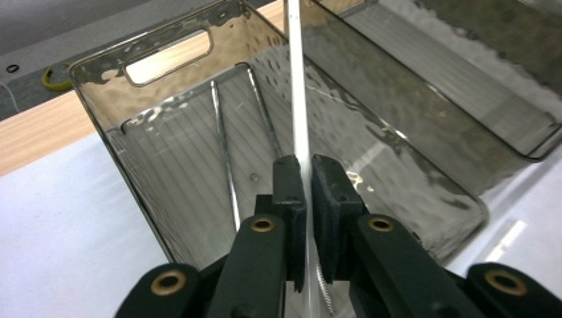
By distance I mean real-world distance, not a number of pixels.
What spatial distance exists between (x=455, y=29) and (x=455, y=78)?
57 mm

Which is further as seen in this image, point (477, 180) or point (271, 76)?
point (271, 76)

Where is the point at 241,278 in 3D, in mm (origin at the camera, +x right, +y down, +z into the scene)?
(-7, 22, 54)

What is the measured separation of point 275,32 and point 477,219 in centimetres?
19.7

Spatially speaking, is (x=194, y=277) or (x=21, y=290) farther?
(x=21, y=290)

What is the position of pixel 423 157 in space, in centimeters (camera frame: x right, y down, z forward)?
(8.7, -0.1, 17.6)

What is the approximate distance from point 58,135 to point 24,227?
0.100 meters

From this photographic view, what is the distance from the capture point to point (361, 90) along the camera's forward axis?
0.267 metres

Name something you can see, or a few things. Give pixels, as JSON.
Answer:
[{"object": "white chopstick", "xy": [297, 100]}]

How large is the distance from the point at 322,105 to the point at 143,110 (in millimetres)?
179

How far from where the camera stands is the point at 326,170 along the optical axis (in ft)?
0.300

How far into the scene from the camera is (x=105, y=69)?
9.39 inches

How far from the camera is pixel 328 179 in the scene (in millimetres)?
86

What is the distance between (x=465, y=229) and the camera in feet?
0.536

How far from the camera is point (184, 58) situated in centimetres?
27.7

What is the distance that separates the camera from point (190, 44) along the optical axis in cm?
27.0

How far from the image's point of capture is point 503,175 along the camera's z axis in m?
0.194

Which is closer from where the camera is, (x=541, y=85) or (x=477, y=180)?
(x=477, y=180)
